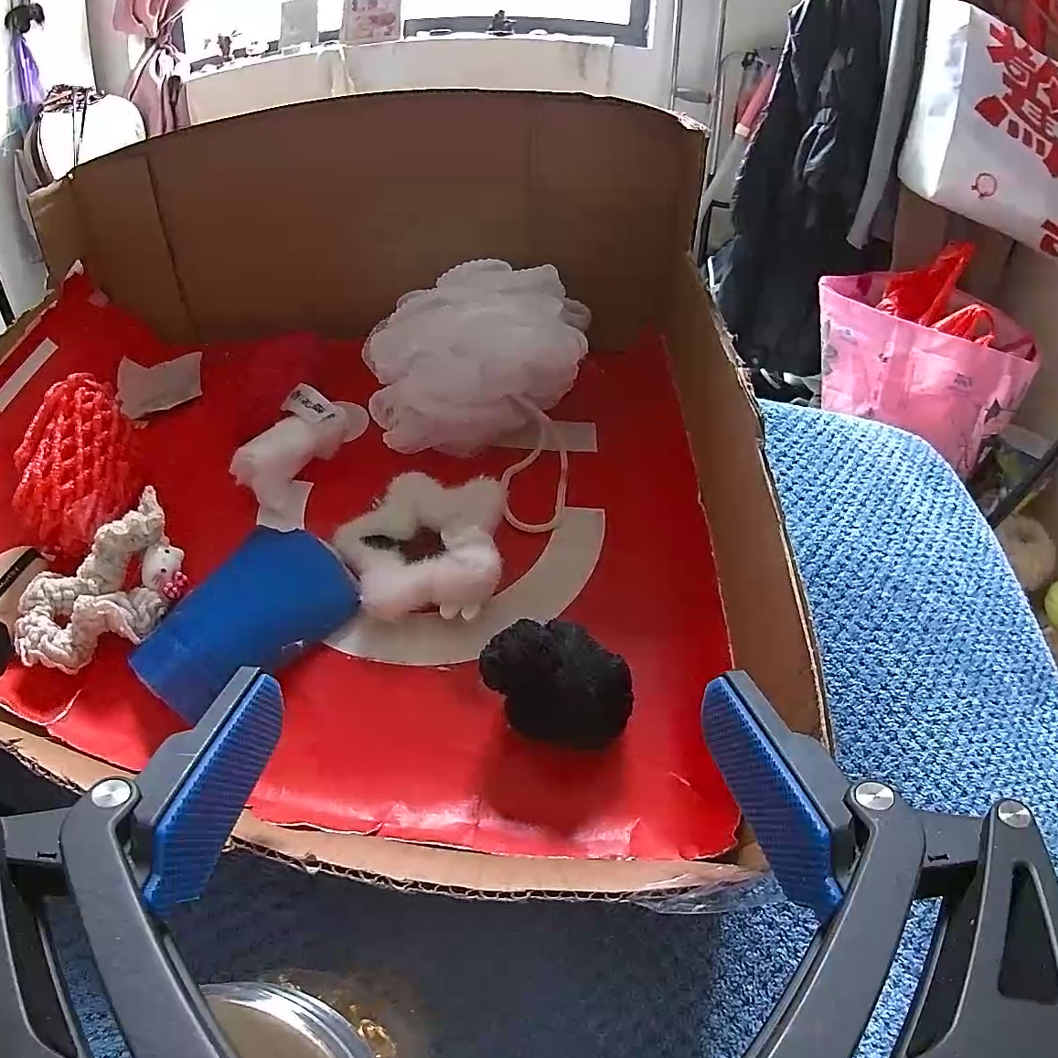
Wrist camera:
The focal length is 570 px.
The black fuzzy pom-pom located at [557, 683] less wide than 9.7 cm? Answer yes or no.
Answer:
Yes
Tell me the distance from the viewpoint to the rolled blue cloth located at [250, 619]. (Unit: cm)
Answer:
16.6 cm
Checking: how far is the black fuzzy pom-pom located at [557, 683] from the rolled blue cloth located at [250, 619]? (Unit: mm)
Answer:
97 mm
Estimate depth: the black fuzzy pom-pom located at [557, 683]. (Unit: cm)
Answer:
14.2 cm
